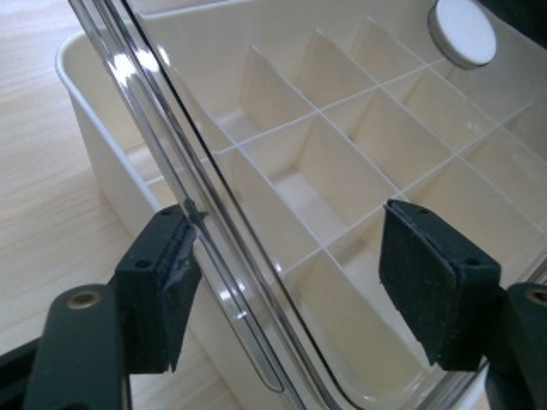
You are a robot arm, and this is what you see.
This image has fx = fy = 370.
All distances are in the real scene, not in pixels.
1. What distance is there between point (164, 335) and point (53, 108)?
Around 0.207 m
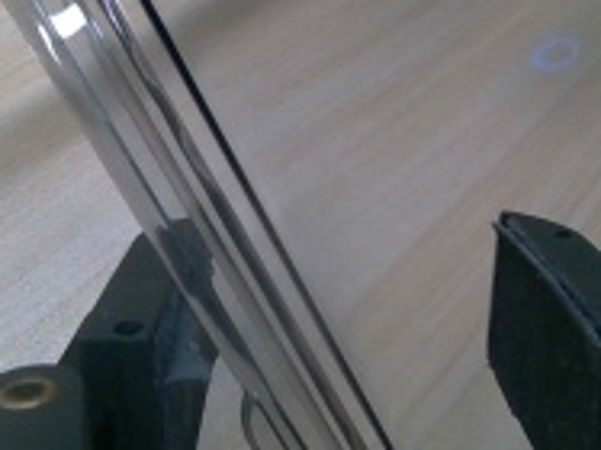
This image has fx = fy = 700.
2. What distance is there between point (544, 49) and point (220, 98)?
Around 0.096 m
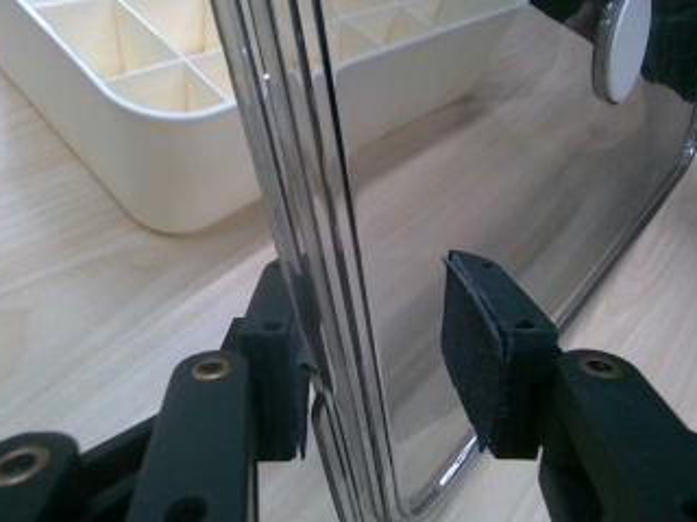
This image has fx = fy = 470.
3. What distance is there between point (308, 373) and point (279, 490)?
Around 0.112 m
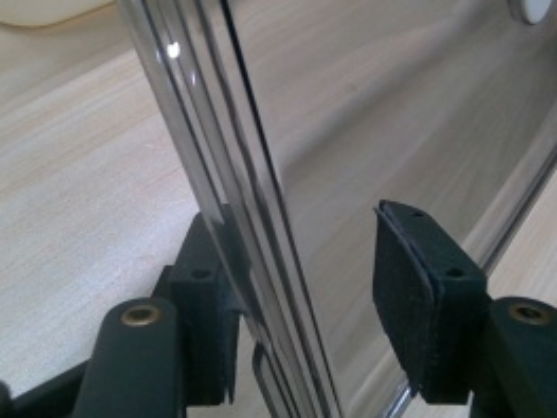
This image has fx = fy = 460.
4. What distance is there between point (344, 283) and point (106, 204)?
Around 0.088 m
